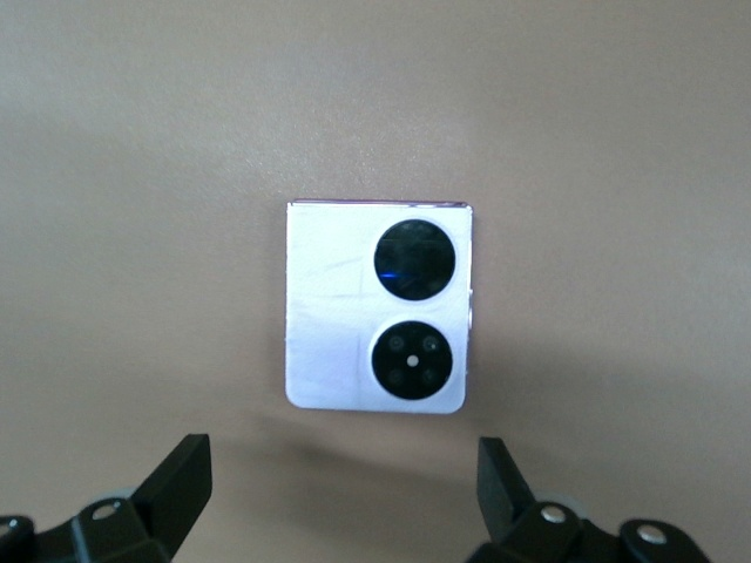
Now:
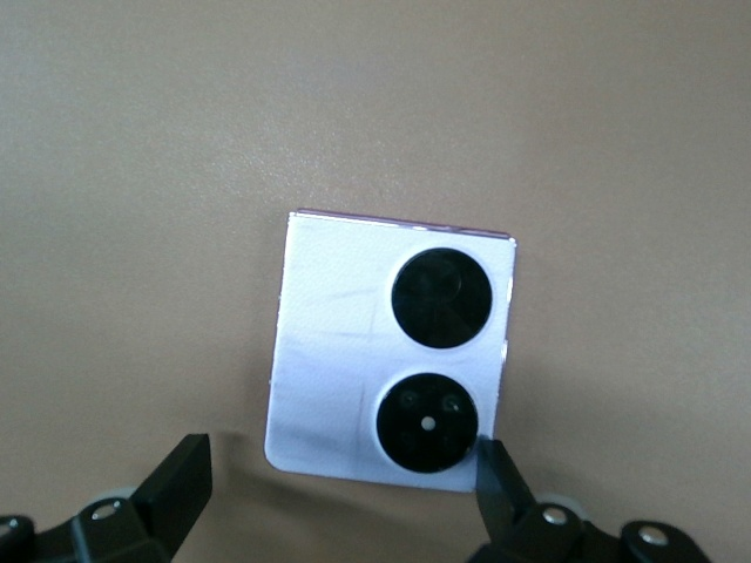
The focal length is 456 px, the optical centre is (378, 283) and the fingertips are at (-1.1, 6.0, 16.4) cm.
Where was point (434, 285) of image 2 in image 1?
[407, 250]
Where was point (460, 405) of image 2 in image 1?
[437, 344]
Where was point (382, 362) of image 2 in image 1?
[372, 315]
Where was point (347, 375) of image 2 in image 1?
[345, 328]
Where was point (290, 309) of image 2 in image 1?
[295, 280]
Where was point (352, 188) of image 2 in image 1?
[336, 177]
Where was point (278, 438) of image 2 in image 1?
[296, 382]
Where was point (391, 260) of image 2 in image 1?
[371, 234]
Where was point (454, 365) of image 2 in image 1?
[429, 312]
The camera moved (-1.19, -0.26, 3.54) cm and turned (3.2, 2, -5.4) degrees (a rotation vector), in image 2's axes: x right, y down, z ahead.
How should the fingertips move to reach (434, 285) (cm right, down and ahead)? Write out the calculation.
In image 1: (407, 250)
Lens distortion: small
Corrected for the turn = (407, 250) rotated by (-3.2, -2, 5.4) degrees = (393, 278)
Shift in x = 393 - 434 = -41 px
Pixels from centre = 393 - 378 = 15 px
Depth = (focal length * move right - pixels from centre * move ahead) / shift = (456 * (-1.19) - 15 * 3.54) / (-41) = (-542.64 - 53.1) / (-41) = -595.74 / (-41) = 14.5 cm
Right of the camera = (x - centre x) * depth / focal length = (434 - 378) * 14.5 / 456 = 1.8 cm
Down from the camera = (y - centre y) * depth / focal length = (285 - 283) * 14.5 / 456 = 0.1 cm
Offset = (right, down, depth) - fingertips = (1.8, 0.1, 14.5) - (-1.1, 6.0, 16.4) = (2.9, -5.9, -1.9) cm
Between the fingers? no
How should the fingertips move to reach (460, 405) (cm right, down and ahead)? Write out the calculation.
In image 1: (437, 344)
Lens distortion: small
Corrected for the turn = (437, 344) rotated by (-3.2, -2, 5.4) degrees = (414, 374)
Shift in x = 414 - 460 = -46 px
Pixels from centre = 414 - 378 = 36 px
Depth = (focal length * move right - pixels from centre * move ahead) / shift = (456 * (-1.19) - 36 * 3.54) / (-46) = (-542.64 - 127.44) / (-46) = -670.08 / (-46) = 14.6 cm
Right of the camera = (x - centre x) * depth / focal length = (460 - 378) * 14.6 / 456 = 2.6 cm
Down from the camera = (y - centre y) * depth / focal length = (405 - 283) * 14.6 / 456 = 3.9 cm
Offset = (right, down, depth) - fingertips = (2.6, 3.9, 14.6) - (-1.1, 6.0, 16.4) = (3.7, -2.1, -1.8) cm
Between the fingers? no
